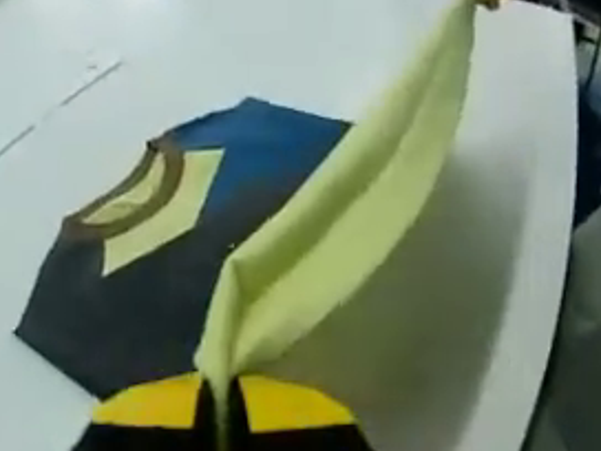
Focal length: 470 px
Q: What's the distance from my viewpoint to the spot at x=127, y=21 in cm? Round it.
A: 69cm
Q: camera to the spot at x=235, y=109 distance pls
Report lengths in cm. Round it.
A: 47cm
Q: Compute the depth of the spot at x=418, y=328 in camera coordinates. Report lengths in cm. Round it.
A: 31cm
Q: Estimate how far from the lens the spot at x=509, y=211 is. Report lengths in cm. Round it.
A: 37cm
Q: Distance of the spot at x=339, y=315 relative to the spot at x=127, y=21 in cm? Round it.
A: 63cm
